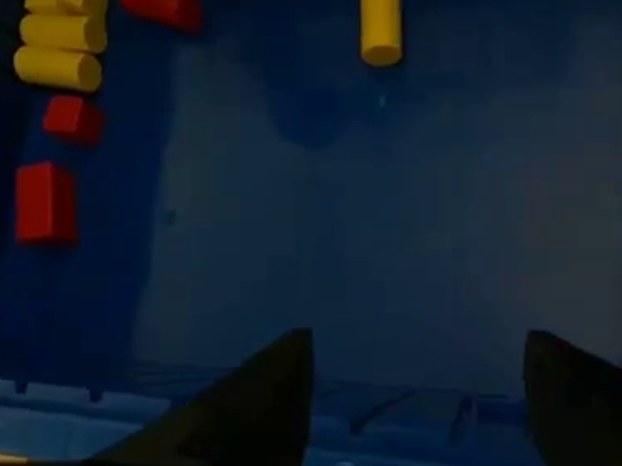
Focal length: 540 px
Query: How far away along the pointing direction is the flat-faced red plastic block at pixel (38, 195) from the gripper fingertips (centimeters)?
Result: 15.0 cm
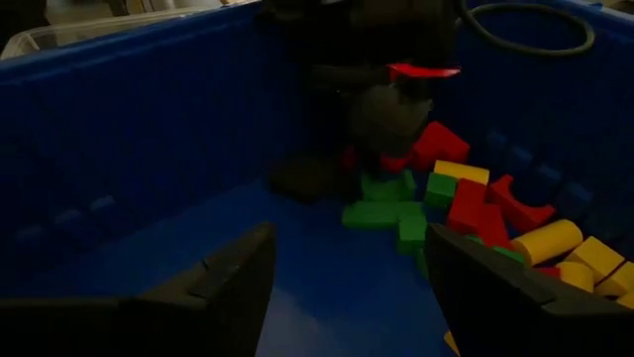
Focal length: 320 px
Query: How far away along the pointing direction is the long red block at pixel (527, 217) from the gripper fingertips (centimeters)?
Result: 20.0 cm
